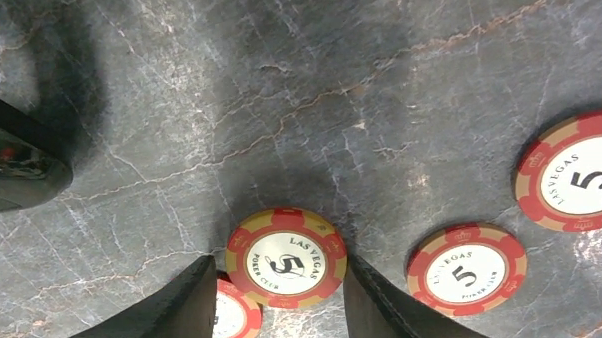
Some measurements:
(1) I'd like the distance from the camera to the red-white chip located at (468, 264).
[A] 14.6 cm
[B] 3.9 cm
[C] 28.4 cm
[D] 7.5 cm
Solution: [A]
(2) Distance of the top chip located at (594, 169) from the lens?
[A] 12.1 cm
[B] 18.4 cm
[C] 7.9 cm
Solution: [A]
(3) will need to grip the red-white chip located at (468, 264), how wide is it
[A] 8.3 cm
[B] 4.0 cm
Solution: [B]
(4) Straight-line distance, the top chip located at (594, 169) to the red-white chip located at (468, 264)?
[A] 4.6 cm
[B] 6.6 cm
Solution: [A]
